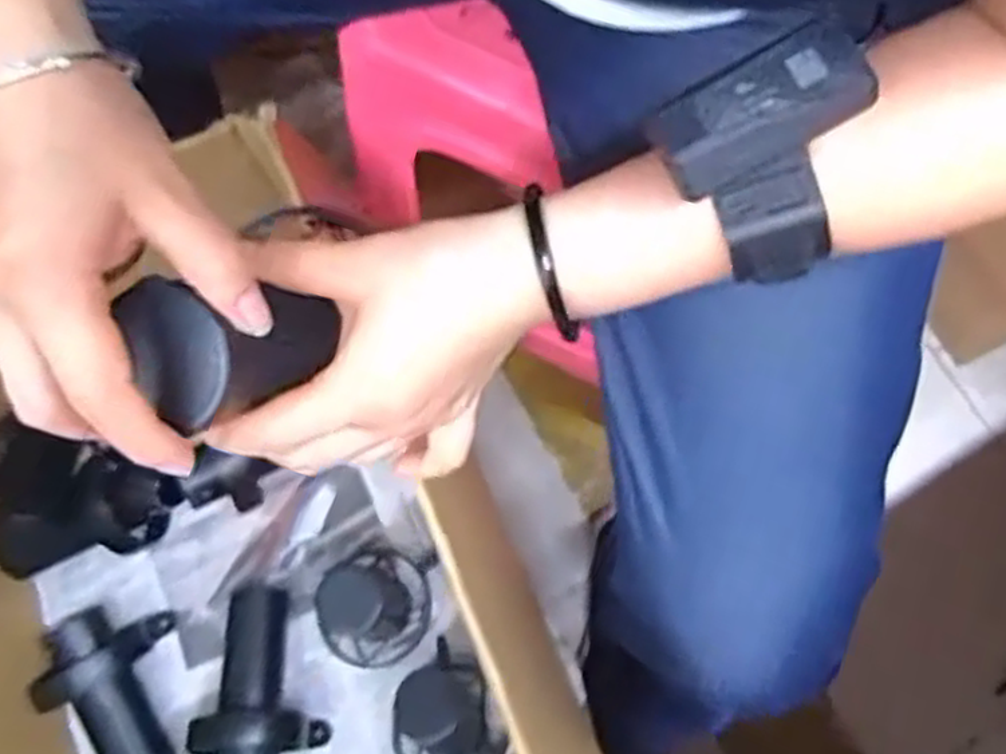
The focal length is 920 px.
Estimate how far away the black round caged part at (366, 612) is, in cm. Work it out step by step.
Endpoints: (372, 541), (372, 668)
Real span ≈ 10.9 cm
Apparent span = 668 - 541 = 127 px
Distance = focal length * real span / apparent span = 920 * 10.9 / 127 = 79.0 cm
